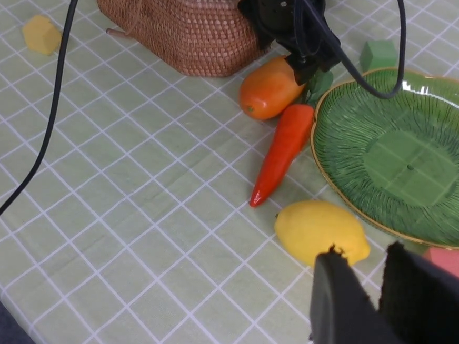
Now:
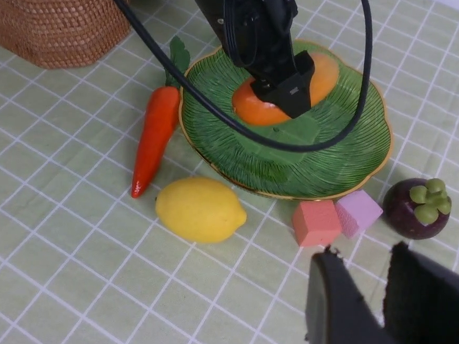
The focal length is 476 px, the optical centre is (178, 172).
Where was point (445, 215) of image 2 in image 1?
out of view
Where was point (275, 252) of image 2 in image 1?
hidden
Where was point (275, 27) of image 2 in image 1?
moved
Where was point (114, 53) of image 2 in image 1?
[250, 68]
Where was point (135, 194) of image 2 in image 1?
[254, 203]
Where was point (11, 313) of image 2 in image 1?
[125, 296]
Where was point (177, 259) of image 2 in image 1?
[288, 279]
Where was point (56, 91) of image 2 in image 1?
[192, 97]
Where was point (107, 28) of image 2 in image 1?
[249, 44]
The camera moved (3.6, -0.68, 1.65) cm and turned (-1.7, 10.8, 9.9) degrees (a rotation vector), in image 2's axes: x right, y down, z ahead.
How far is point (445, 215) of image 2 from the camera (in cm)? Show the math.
Match in image 1: out of view, so can't triangulate
Depth ≈ 47.9 cm
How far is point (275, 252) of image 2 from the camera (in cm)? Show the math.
Match in image 1: hidden, so can't triangulate
Depth ≈ 49.8 cm
